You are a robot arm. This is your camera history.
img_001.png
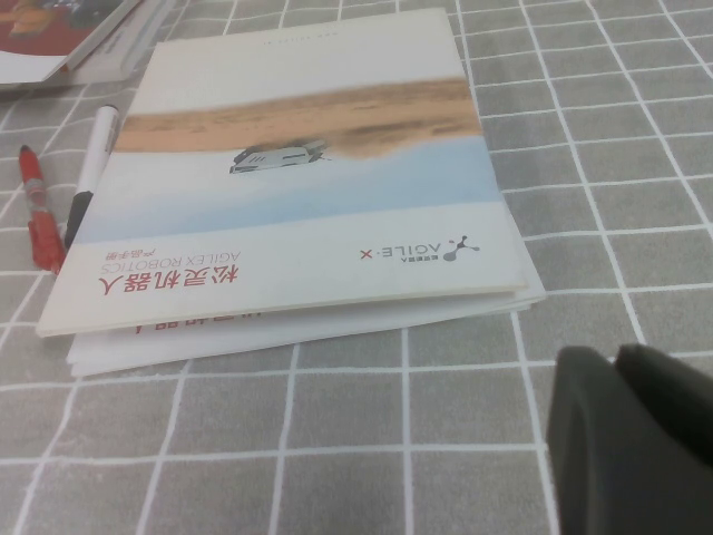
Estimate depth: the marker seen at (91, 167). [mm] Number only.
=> 405
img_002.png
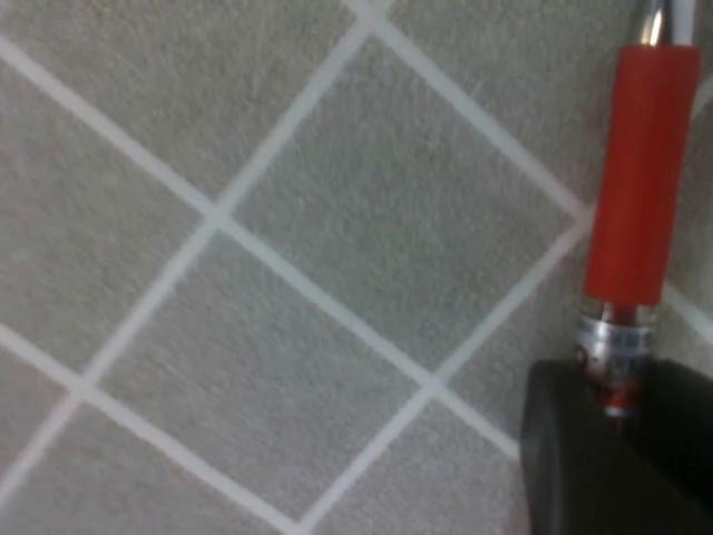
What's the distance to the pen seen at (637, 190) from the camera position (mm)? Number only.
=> 110
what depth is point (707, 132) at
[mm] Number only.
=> 119
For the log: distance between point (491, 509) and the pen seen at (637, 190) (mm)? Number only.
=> 71
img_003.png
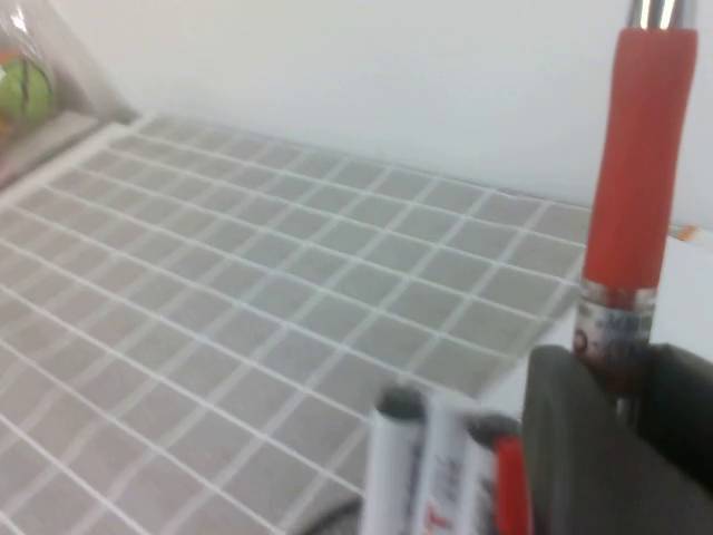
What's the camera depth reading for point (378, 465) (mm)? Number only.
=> 218
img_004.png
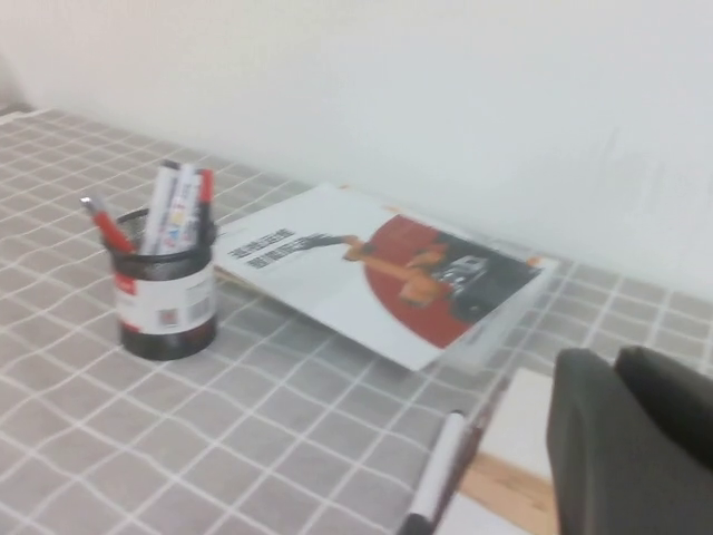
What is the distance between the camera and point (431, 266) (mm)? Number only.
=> 658
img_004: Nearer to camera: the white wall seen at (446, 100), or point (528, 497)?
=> point (528, 497)
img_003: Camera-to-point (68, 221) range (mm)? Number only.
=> 709
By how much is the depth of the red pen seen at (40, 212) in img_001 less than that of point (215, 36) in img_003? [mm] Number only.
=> 304
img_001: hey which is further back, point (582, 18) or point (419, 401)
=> point (582, 18)
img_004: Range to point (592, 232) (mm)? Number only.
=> 741
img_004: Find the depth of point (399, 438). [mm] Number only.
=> 497
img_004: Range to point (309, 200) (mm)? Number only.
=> 793
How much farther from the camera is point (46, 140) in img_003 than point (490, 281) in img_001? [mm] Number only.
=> 593
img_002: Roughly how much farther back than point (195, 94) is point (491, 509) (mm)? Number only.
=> 25
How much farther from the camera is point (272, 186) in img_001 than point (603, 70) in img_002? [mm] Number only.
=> 234
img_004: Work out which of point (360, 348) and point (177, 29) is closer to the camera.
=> point (360, 348)
